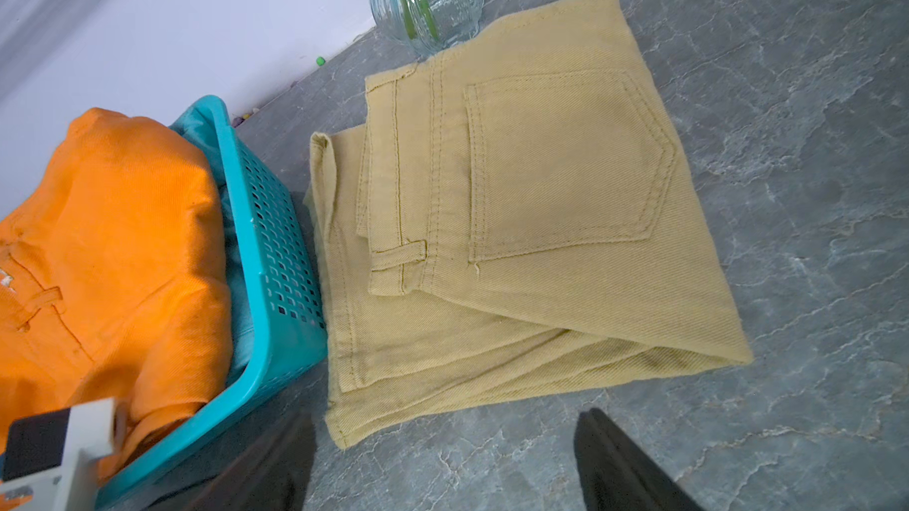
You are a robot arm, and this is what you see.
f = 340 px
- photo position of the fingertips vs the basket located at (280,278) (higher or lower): lower
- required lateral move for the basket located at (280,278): left
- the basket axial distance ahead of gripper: 139 millimeters
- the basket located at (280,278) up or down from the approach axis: down
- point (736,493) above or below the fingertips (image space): below
